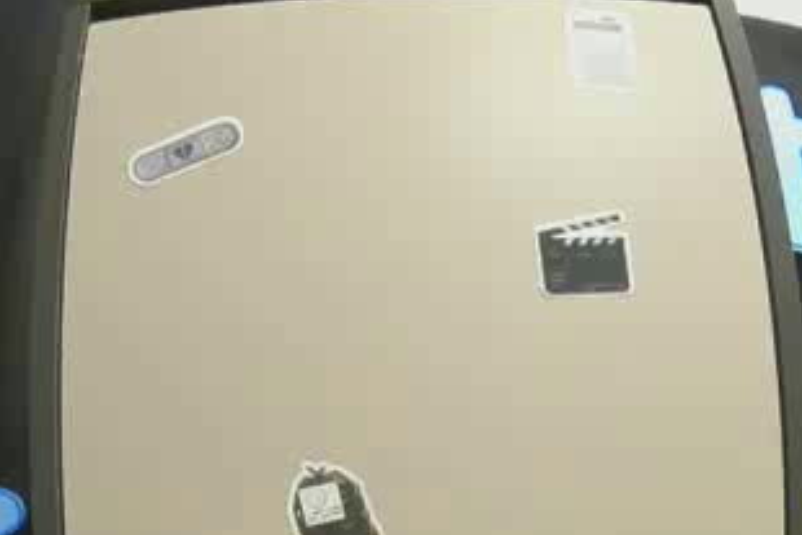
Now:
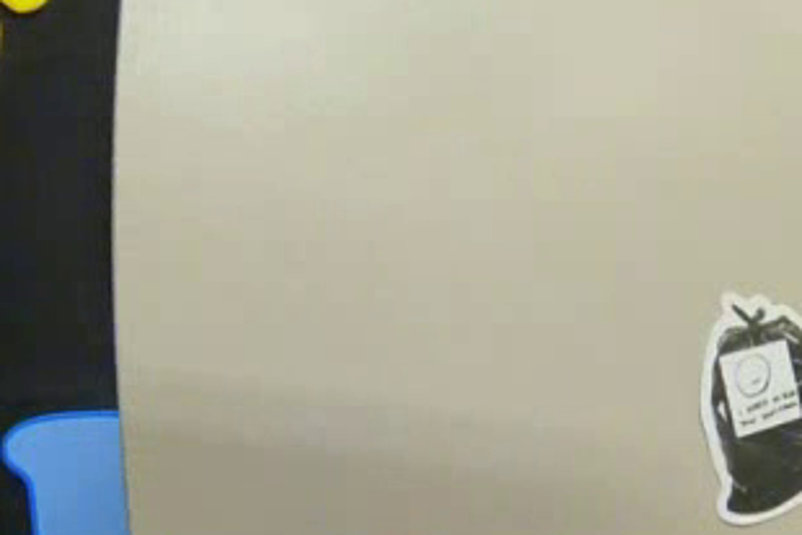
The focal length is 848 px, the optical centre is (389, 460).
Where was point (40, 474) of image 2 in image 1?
out of view
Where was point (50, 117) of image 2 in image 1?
out of view
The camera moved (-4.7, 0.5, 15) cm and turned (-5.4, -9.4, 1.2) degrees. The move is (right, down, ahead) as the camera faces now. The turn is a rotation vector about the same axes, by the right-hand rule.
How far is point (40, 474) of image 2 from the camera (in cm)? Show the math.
Same point in image 1: out of view, so can't triangulate
Depth by eye ≈ 70.4 cm
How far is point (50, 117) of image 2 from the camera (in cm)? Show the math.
Same point in image 1: out of view, so can't triangulate
Depth by eye ≈ 68.2 cm
